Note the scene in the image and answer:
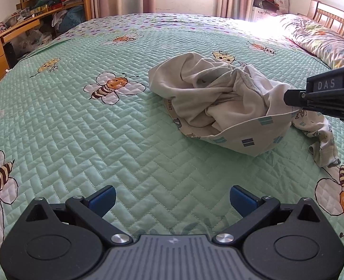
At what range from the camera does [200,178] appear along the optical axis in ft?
0.651

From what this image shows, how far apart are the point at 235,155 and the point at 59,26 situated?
2.329 metres

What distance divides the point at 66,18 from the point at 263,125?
2.319m

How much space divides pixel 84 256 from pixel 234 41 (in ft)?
2.560

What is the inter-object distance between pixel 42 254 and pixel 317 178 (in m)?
0.303

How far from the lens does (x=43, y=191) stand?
17.4 centimetres

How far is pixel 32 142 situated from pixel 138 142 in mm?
188

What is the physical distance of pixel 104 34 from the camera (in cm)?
72.4

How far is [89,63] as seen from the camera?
43.6 centimetres

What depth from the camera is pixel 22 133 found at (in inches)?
9.68

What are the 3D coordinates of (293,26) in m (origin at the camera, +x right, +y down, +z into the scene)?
(0.893, -0.845, 0.876)

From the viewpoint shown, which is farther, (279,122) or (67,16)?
(67,16)

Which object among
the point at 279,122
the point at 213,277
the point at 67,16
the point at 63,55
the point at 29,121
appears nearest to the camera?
the point at 213,277

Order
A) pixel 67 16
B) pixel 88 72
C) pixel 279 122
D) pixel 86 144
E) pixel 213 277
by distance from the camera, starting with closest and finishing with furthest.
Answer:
1. pixel 213 277
2. pixel 279 122
3. pixel 86 144
4. pixel 88 72
5. pixel 67 16

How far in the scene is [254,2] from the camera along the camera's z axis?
5.105 ft

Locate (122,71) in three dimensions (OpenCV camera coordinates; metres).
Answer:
(-0.117, -0.161, 0.386)

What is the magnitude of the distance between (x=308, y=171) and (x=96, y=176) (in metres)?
0.290

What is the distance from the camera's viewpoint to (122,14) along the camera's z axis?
5.509 feet

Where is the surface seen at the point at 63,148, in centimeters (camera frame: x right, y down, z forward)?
(-15.7, 1.1, 22.3)

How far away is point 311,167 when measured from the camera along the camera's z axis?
8.11 inches

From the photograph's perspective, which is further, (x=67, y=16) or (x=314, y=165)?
(x=67, y=16)

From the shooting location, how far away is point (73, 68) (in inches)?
16.58
